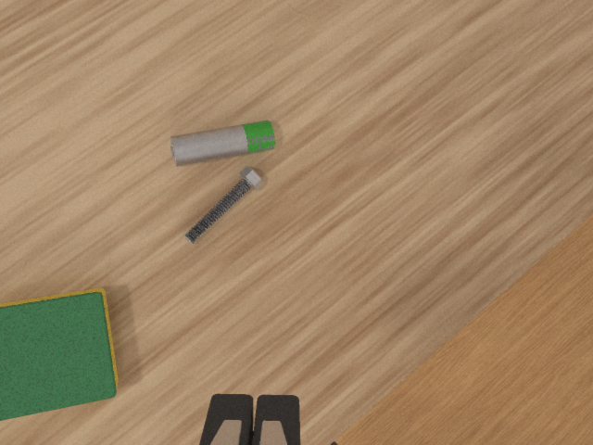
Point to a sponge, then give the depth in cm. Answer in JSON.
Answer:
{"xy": [18, 359], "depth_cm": 36.5}

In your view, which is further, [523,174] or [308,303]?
[523,174]

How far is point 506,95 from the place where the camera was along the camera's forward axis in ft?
1.62

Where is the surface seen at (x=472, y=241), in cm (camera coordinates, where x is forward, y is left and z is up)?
(48.3, -14.0, -1.5)

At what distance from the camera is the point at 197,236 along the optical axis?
1.375 feet

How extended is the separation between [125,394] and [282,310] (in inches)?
4.82

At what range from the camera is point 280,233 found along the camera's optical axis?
0.44 meters

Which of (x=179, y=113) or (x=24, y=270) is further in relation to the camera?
(x=179, y=113)

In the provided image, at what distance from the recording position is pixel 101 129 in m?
0.41

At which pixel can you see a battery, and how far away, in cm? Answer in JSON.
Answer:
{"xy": [221, 143], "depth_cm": 41.4}

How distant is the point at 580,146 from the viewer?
0.51 m

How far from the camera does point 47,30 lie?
1.337 feet

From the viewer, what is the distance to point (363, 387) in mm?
458

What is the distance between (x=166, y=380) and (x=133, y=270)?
0.262 ft

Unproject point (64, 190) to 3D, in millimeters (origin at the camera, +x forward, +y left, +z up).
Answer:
(408, 156, 21)

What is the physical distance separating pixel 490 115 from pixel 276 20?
187 mm

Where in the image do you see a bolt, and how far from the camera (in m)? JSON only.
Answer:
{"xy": [225, 203], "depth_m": 0.423}

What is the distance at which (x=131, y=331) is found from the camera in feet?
1.37

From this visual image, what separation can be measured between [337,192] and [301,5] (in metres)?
0.14
